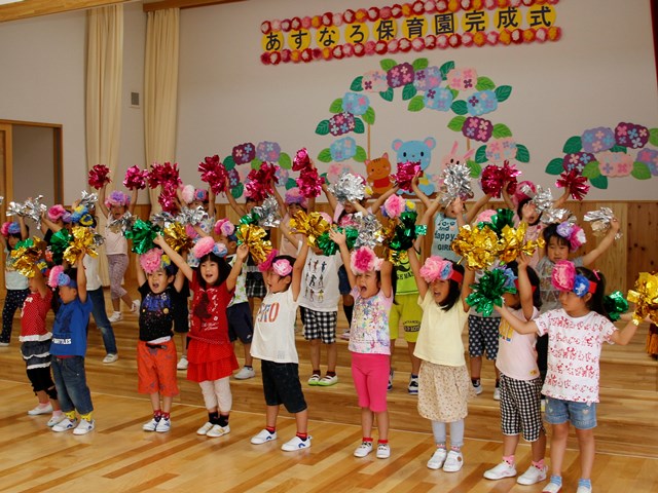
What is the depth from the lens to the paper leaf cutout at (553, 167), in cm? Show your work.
Edges: (545, 169), (563, 169)
Physical size parallel to the image plane ≈ 17.7 cm
Size in pixels = 563 − 545 = 18 px
Focal length ≈ 870 px
Distance = focal length × physical size ÷ size in pixels = 870 × 17.7 ÷ 18 = 855.5 cm
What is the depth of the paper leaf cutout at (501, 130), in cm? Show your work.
Edges: (492, 133), (512, 133)
Physical size parallel to the image plane ≈ 18.5 cm
Size in pixels = 512 − 492 = 20 px
Distance = focal length × physical size ÷ size in pixels = 870 × 18.5 ÷ 20 = 804.8 cm
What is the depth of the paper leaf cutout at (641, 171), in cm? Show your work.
Edges: (631, 174), (651, 174)
Physical size parallel to the image plane ≈ 18.4 cm
Size in pixels = 651 − 631 = 20 px
Distance = focal length × physical size ÷ size in pixels = 870 × 18.4 ÷ 20 = 800.4 cm
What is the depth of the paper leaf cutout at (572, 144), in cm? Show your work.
Edges: (563, 147), (582, 147)
Physical size parallel to the image plane ≈ 18.0 cm
Size in pixels = 582 − 563 = 19 px
Distance = focal length × physical size ÷ size in pixels = 870 × 18.0 ÷ 19 = 824.2 cm
